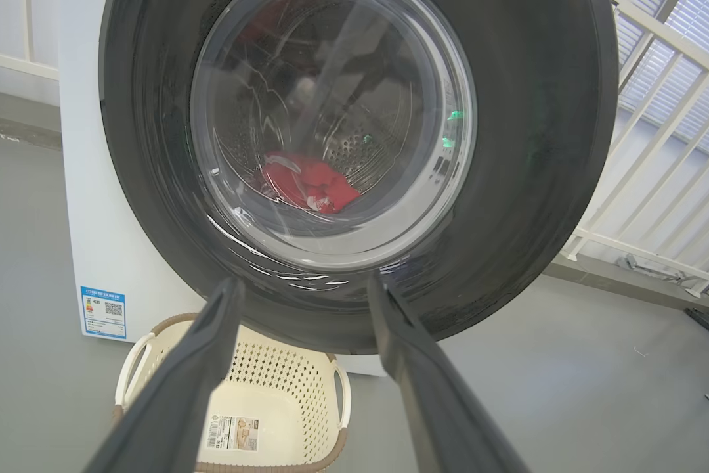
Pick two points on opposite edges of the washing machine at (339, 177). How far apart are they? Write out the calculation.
Physical size ≈ 54.5 cm
Endpoints: (65, 177), (598, 177)
Size in the image = 598 - 65 = 533 px
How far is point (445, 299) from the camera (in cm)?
31.7
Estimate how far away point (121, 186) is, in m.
0.394
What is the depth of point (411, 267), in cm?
34.1
